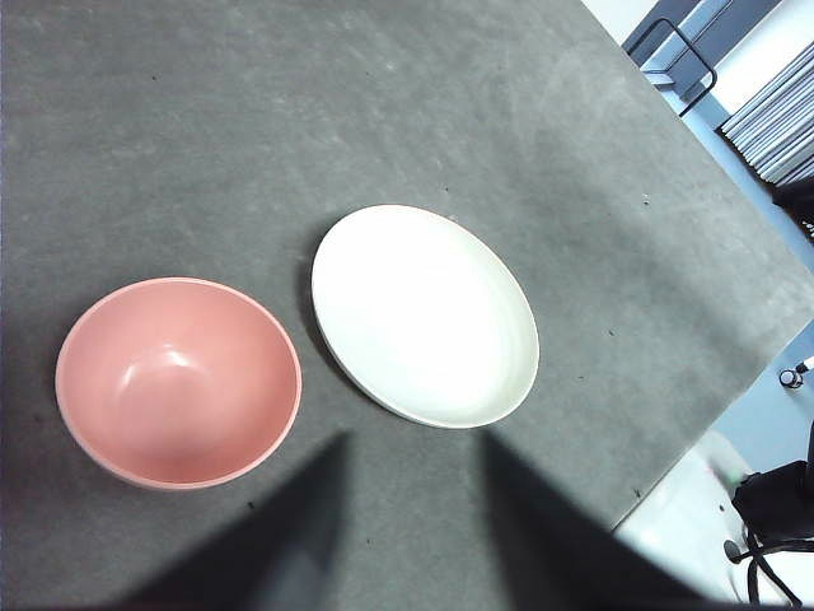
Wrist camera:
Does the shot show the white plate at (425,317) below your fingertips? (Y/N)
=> N.
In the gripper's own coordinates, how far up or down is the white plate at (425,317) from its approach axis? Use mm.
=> Down 103 mm.
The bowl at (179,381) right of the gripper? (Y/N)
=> N.
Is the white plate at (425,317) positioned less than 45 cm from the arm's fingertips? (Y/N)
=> Y.
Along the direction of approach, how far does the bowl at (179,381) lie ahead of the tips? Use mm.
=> 209 mm.
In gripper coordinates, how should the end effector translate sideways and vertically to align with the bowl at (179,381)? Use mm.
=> Left 145 mm and down 95 mm.
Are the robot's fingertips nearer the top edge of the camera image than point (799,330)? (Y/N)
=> N.
